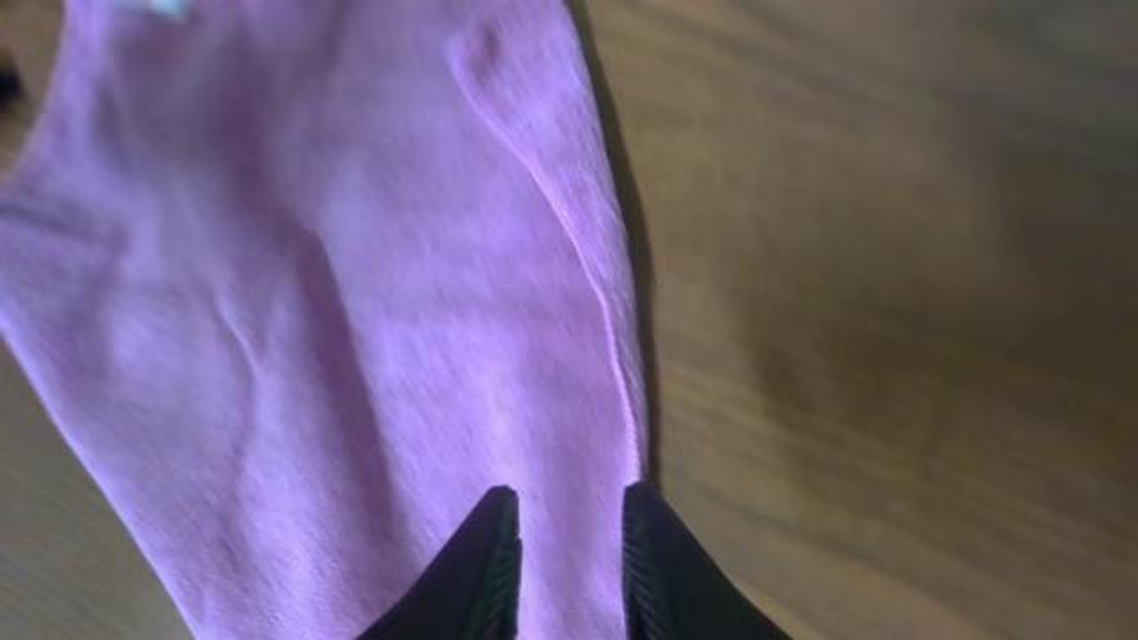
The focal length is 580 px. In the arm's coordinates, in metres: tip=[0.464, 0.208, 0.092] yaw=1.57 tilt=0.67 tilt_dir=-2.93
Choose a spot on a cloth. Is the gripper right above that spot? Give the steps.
Cloth: pixel (317, 320)
Going straight down, the gripper lands at: (614, 489)
Gap right in the image ≈ -0.113 m
Gap up in the image ≈ 0.061 m
Image right, in the arm's axes = (cos(yaw), sin(yaw)) = (cos(1.57), sin(1.57)) = (0.001, 1.000)
Image up, in the arm's axes = (-sin(yaw), cos(yaw)) = (-1.000, 0.001)
Move = gap right · image right + gap up · image up = -0.113 · (0.001, 1.000) + 0.061 · (-1.000, 0.001) = (-0.061, -0.113) m
Goal = tip + move = (0.464, 0.208) + (-0.061, -0.113) = (0.403, 0.095) m
Length of the move = √((-0.061)² + (-0.113)²) = 0.128 m
Lined up (within 0.02 m)? 0.128 ≥ 0.02, so no
